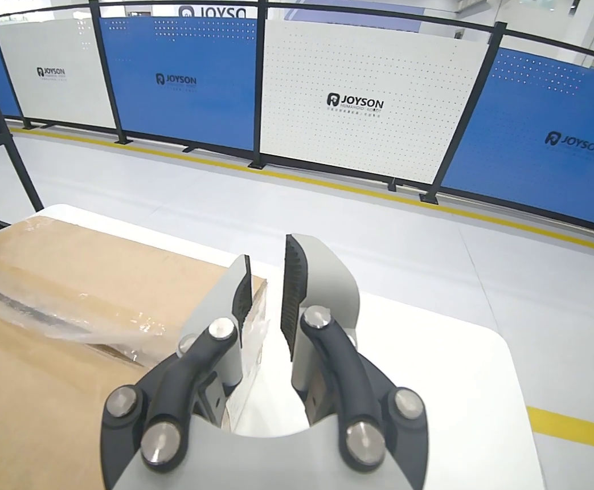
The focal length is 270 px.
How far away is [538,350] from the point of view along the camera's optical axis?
1184mm

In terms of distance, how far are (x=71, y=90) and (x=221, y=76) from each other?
1.648 metres

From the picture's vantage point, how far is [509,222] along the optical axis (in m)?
2.066

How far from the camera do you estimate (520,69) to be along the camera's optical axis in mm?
1709

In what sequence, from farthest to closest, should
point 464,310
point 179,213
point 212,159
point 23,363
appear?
point 212,159 → point 179,213 → point 464,310 → point 23,363

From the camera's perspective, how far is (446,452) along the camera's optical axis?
0.321 metres

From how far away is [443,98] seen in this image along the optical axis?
74.92 inches

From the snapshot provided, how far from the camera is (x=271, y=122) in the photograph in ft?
7.418

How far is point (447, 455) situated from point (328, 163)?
87.56 inches

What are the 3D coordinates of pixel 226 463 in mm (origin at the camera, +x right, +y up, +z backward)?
(-15, -46, -56)

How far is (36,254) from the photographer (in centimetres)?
27.1

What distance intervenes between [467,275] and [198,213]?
1.595 meters

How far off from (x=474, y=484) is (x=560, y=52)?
2446 millimetres

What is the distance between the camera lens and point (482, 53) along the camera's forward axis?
1719mm

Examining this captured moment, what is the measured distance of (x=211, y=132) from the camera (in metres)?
2.417

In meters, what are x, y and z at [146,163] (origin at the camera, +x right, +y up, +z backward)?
(-1.294, 0.653, -2.258)

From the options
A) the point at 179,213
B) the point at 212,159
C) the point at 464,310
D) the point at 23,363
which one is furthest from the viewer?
the point at 212,159

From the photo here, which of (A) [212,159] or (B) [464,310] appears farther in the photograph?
(A) [212,159]

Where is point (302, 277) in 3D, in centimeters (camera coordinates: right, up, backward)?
(0.1, -1.4, -10.1)

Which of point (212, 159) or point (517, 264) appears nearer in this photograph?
point (517, 264)

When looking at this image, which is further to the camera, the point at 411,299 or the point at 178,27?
the point at 178,27

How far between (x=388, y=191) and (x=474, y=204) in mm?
682

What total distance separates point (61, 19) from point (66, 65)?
381 mm
